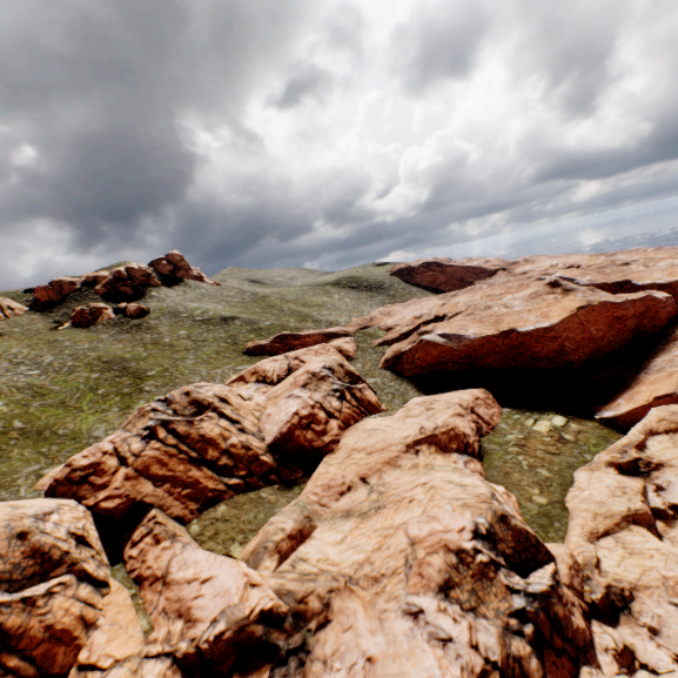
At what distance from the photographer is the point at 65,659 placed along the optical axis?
19.7 metres

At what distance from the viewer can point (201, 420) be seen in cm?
3386

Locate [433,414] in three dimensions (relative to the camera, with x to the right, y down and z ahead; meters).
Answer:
(9.49, 7.66, 37.28)

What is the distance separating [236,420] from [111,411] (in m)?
18.0

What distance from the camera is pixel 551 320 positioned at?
4736 centimetres

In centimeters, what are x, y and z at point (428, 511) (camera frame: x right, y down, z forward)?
(547, 1058, 2238)

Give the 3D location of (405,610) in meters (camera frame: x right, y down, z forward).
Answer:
(3.40, 13.74, 18.38)

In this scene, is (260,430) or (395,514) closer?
(395,514)

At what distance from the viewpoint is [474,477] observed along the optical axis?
26.3m

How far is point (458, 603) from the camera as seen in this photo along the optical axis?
58.4ft

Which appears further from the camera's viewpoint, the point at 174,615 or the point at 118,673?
the point at 174,615

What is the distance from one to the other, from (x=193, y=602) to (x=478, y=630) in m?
16.0

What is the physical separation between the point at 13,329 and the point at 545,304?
8208 centimetres

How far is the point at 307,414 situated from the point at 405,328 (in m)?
30.1

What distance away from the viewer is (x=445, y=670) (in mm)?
15079

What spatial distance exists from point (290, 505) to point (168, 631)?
34.4 feet

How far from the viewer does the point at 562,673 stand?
54.4ft

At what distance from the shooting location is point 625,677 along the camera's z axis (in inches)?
713

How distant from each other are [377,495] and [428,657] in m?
13.0

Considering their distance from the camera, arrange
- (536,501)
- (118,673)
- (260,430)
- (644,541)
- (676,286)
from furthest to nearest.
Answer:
(676,286)
(260,430)
(536,501)
(644,541)
(118,673)

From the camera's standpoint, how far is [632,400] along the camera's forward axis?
38.8 m

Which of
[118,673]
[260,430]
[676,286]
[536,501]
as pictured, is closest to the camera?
[118,673]

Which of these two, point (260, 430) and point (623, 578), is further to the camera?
point (260, 430)
